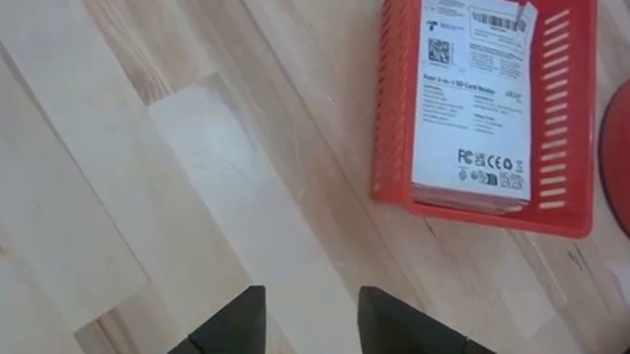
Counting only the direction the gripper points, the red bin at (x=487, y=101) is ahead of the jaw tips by 0.15 meters.
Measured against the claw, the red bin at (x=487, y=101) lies right.
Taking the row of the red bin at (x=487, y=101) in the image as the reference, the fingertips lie below it.
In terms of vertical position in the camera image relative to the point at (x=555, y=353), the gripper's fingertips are further up.
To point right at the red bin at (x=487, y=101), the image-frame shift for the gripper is up.
